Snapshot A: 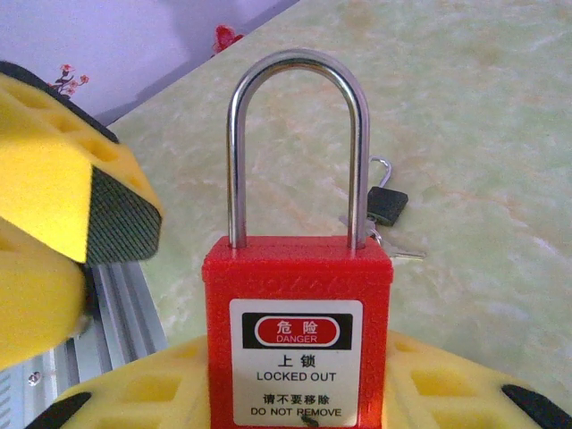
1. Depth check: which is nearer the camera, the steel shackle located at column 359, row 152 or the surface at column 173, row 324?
steel shackle located at column 359, row 152
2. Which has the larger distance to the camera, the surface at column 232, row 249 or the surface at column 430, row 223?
surface at column 430, row 223
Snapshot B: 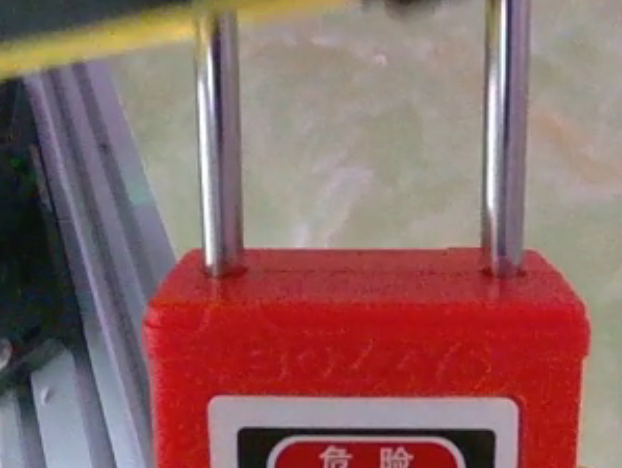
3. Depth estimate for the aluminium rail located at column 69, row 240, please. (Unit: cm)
37.8
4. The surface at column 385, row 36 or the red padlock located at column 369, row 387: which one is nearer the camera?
red padlock located at column 369, row 387
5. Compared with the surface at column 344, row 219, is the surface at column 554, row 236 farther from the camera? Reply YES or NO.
NO
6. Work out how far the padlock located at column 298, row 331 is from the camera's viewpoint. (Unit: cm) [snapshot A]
7.0
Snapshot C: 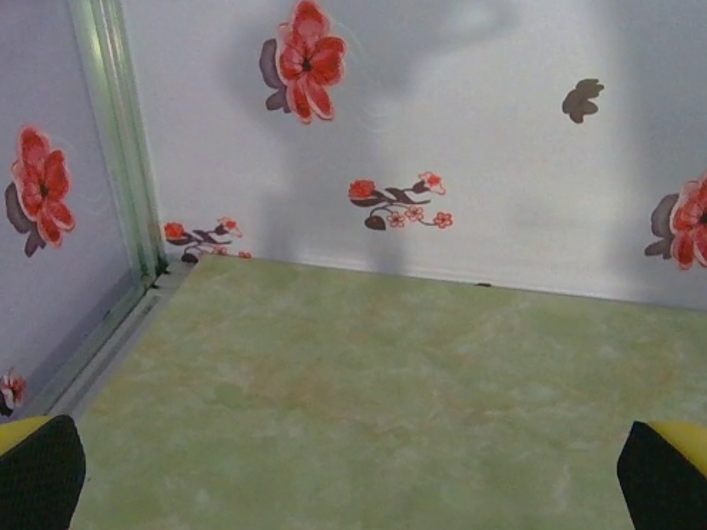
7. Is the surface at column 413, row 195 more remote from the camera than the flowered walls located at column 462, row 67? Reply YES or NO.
YES
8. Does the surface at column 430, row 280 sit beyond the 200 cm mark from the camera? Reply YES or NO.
NO
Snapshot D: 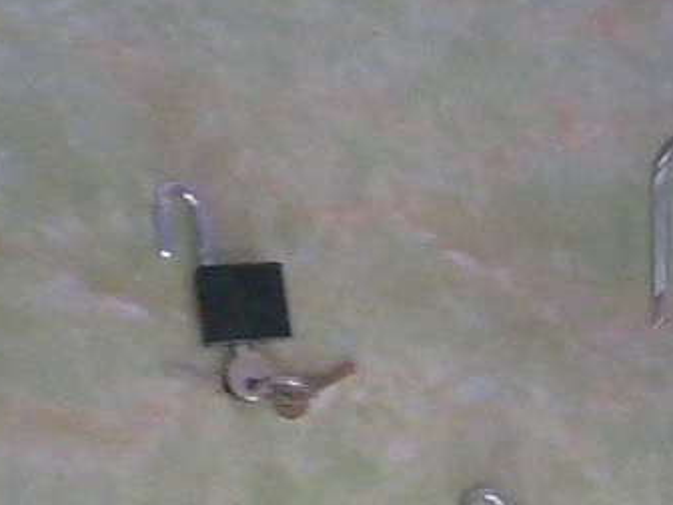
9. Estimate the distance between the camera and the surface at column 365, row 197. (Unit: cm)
32.9
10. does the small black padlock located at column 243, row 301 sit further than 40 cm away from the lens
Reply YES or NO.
NO
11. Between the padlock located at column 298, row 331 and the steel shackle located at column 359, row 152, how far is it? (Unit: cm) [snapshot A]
3.9
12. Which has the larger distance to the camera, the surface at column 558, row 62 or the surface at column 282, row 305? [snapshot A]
surface at column 558, row 62
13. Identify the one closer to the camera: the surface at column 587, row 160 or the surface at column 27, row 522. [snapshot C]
surface at column 27, row 522
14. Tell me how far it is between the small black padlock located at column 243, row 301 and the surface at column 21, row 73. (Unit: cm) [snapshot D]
10.9
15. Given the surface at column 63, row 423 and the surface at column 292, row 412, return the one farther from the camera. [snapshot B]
surface at column 63, row 423
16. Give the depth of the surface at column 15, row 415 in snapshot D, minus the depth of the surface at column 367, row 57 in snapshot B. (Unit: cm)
-10.7
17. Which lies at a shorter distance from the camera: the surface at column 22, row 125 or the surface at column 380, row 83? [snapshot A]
surface at column 22, row 125
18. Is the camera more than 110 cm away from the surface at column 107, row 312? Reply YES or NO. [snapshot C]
NO
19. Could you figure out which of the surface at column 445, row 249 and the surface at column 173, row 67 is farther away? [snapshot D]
surface at column 445, row 249
